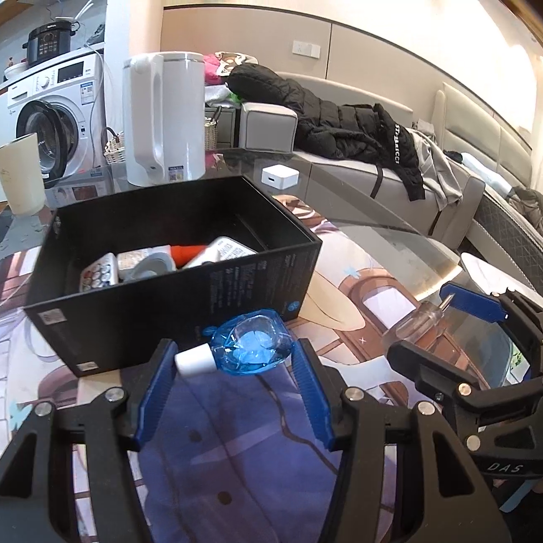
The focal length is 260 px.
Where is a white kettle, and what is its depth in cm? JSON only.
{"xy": [164, 85], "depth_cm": 27.9}
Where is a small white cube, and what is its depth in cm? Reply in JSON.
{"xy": [277, 176], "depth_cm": 39.1}
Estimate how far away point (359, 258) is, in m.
0.267
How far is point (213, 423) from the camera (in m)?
0.135
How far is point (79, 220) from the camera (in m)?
0.187
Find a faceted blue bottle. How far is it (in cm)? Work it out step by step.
Pixel: (254, 342)
Edges: (223, 323), (242, 375)
Span in pixels = sqrt((242 - 223)^2 + (375 - 323)^2) = 55 px
True span ≈ 2.7 cm
Depth = focal length * true span / span in pixels = 260 * 2.7 / 55 = 12.8 cm
